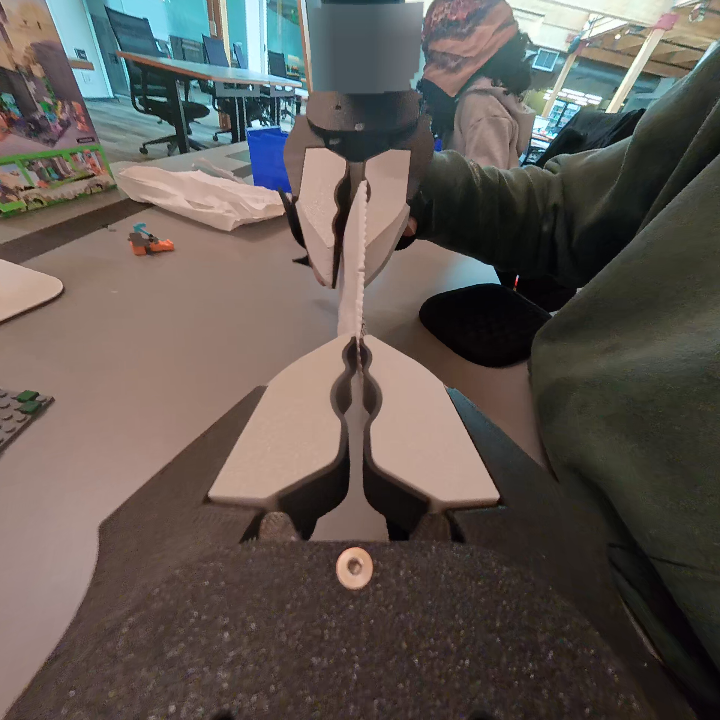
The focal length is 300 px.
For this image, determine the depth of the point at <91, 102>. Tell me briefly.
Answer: Roughly 4.32 m.
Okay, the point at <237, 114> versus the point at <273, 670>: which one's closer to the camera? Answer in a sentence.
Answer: It looks like the point at <273, 670> is nearer.
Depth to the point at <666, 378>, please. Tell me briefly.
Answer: Approximately 0.17 m.
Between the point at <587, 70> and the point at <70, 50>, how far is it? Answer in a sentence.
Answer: It's about 7.59 m.
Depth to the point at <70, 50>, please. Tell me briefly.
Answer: Roughly 3.87 m from the viewpoint.
